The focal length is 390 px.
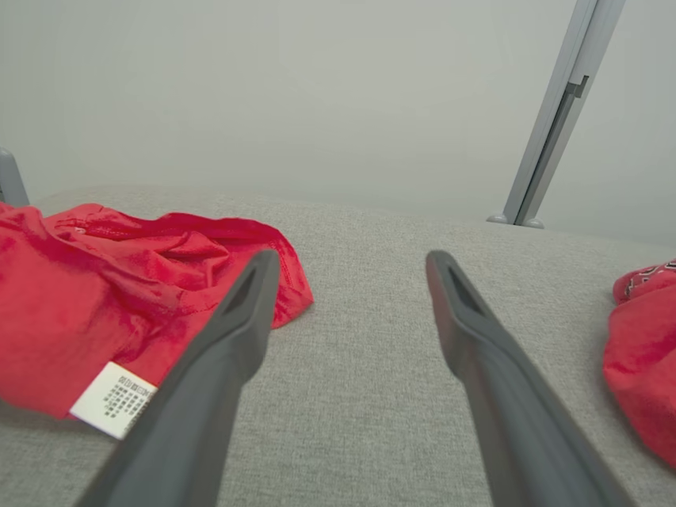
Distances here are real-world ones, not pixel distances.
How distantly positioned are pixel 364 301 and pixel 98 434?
17.0 cm

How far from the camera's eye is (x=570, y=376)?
0.237 m

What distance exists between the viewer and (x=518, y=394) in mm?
64

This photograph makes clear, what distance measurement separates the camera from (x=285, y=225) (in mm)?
377

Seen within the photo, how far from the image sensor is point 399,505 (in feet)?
0.585

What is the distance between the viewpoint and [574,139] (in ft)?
2.091

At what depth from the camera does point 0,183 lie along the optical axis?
2.677 ft

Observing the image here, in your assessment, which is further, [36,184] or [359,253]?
[36,184]

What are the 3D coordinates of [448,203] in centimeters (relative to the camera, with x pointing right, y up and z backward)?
(21.2, 9.4, -72.5)

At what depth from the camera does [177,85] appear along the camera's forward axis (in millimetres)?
663

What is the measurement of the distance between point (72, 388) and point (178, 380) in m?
0.155

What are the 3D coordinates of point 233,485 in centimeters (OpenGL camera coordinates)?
(-4.7, -10.5, -18.3)

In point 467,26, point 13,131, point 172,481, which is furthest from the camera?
point 13,131

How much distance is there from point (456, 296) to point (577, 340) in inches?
9.27

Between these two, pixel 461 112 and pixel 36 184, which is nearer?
pixel 461 112

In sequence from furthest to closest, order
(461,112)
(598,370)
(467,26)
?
(461,112) > (467,26) > (598,370)

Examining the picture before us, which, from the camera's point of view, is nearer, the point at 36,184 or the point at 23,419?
the point at 23,419

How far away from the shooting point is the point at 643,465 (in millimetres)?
195

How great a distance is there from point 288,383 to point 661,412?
0.194 meters

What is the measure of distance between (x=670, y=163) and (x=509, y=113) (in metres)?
0.315

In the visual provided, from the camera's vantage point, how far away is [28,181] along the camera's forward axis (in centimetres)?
80.2

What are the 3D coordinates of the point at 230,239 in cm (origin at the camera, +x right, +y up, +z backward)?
(-8.7, 1.1, -32.3)

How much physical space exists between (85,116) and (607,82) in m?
0.902
